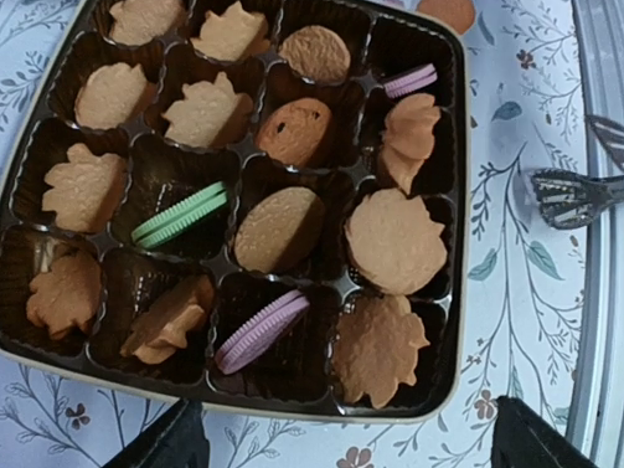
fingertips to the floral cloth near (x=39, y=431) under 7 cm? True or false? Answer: false
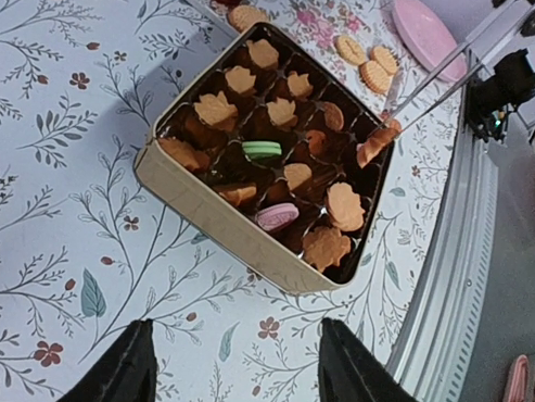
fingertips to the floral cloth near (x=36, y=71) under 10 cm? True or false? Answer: false
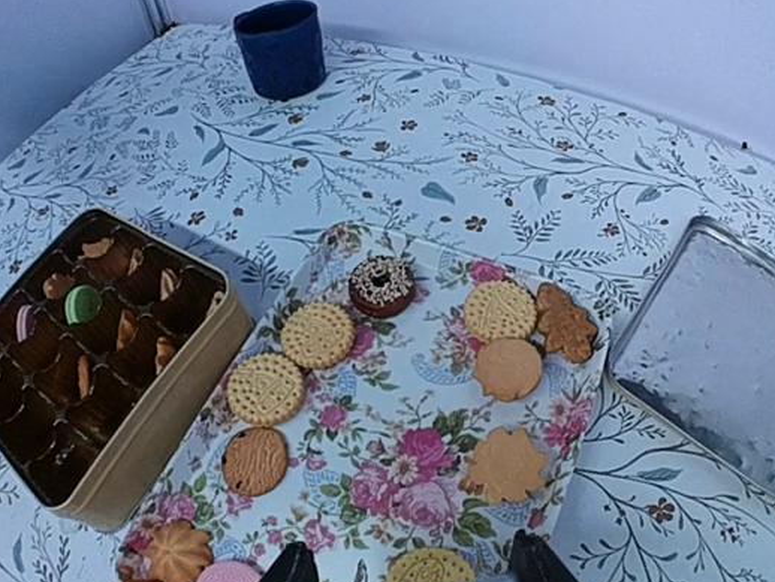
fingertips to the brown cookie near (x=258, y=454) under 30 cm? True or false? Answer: true
